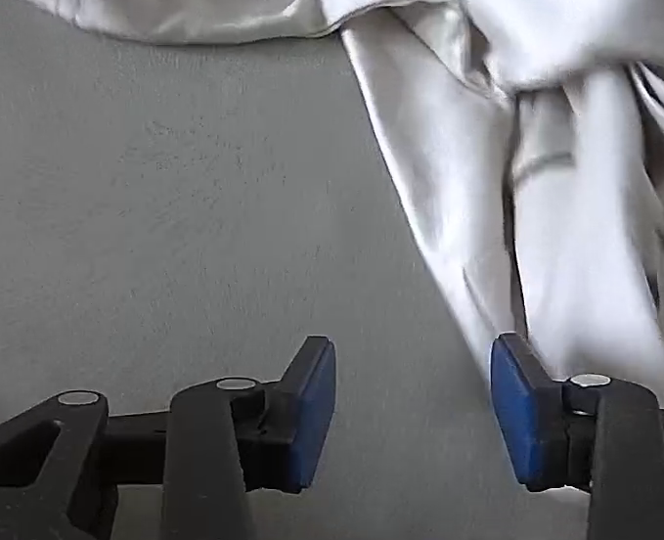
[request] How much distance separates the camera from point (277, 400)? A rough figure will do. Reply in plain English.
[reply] The depth of point (277, 400) is 11 centimeters.
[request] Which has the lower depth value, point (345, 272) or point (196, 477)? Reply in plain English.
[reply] Of point (345, 272) and point (196, 477), the lower depth value goes to point (196, 477).
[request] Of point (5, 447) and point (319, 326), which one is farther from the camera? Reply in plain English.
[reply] Between point (319, 326) and point (5, 447), the one lying at greater depth is point (319, 326).
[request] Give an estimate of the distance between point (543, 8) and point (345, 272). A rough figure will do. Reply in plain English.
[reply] Measured point to point, point (543, 8) and point (345, 272) are 11 centimeters apart.
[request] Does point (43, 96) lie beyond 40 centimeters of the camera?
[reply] No
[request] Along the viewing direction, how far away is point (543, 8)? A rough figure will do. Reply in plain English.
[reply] The camera sees point (543, 8) at a depth of 23 centimeters.
